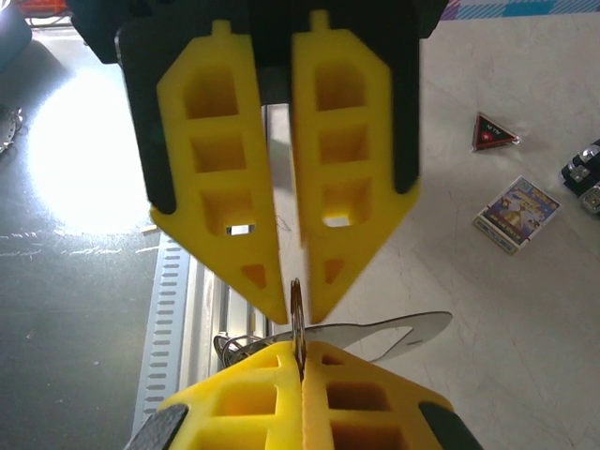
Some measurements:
Which of the surface at (383, 112) and the surface at (382, 291) is the camera farther from?
Options: the surface at (382, 291) | the surface at (383, 112)
Answer:
the surface at (382, 291)
Along the viewing direction, how far away is the surface at (449, 238)?
Options: 214 cm | 44 cm | 75 cm | 126 cm
Answer:
44 cm
Is the gap between the camera and the surface at (53, 80) smaller than 90 cm?
Options: Yes | No
Answer:
Yes
Tell me which of the surface at (423, 289) and the surface at (324, 162) is more distant from the lens.
Options: the surface at (423, 289) | the surface at (324, 162)
Answer:
the surface at (423, 289)
Straight-line distance, the surface at (53, 80) to the surface at (382, 291)?
Options: 28 cm | 59 cm
Answer:
59 cm
How far back from the lens is the surface at (491, 181)?
Options: 47 cm | 87 cm | 159 cm
Answer:
47 cm
Any idea how far the surface at (449, 238) is from the surface at (383, 112)?
Options: 26 cm | 40 cm
Answer:
40 cm
